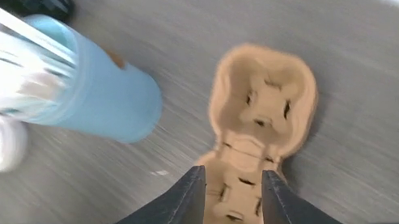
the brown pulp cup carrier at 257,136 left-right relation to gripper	right
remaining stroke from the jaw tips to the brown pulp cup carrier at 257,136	13.3 centimeters
